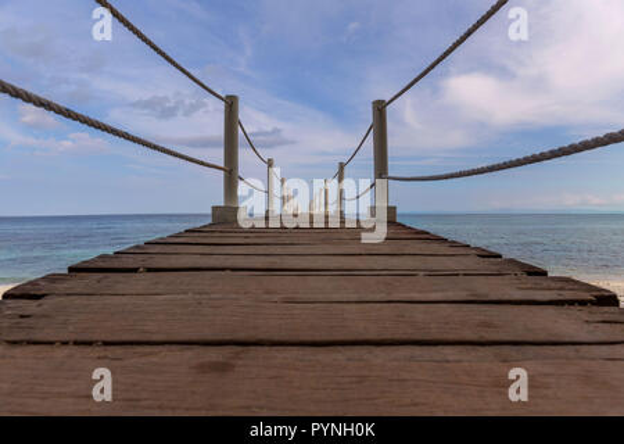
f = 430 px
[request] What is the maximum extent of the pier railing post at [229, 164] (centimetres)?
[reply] 94 centimeters.
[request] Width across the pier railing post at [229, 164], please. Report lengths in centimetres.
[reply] Somewhere near 10 centimeters.
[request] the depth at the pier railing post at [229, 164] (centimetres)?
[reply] 326 centimeters, roughly.
